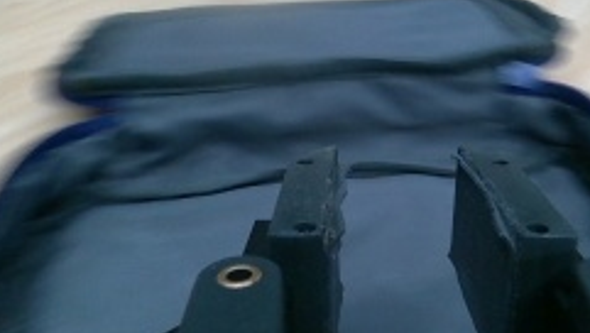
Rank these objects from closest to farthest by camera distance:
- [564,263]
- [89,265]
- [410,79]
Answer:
[564,263] → [89,265] → [410,79]

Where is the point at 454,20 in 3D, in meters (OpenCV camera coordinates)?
(0.079, -0.072, 0.256)

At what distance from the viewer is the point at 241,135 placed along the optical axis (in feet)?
0.76

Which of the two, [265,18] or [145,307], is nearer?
[145,307]

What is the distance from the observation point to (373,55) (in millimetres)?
237

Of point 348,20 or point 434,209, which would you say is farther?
point 348,20

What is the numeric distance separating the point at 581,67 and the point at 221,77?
7.15 inches

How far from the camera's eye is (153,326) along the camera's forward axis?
0.621 feet

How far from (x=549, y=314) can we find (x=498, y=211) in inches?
0.67

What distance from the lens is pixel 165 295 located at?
0.646 feet

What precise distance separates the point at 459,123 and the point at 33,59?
21.9cm

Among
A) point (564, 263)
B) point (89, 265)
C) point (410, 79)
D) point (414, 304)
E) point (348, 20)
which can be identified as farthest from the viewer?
point (348, 20)

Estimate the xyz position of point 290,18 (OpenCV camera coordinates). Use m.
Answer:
(-0.002, -0.073, 0.262)

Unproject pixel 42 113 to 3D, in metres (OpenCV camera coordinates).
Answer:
(-0.118, -0.025, 0.262)

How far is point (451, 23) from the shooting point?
0.26m

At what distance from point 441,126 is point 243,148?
0.09m

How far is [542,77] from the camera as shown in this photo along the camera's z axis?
0.801ft

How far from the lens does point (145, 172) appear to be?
227mm

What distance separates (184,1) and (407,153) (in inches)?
6.66

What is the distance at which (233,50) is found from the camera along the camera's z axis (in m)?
0.24

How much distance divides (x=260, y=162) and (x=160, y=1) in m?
0.14

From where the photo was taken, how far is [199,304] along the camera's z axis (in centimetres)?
6.7

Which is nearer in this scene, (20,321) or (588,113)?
(20,321)
